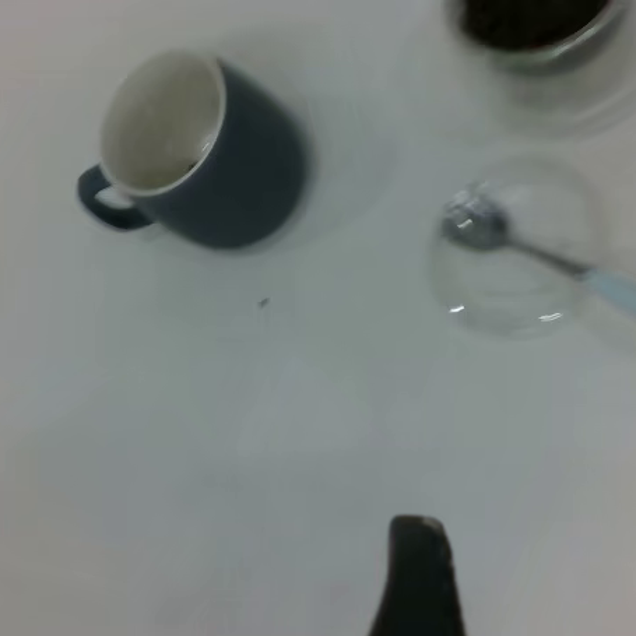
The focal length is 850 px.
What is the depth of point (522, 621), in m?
0.391
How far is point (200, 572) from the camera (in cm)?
47.0
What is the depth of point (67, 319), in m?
0.551
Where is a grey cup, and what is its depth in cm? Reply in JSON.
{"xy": [208, 154], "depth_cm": 40.6}
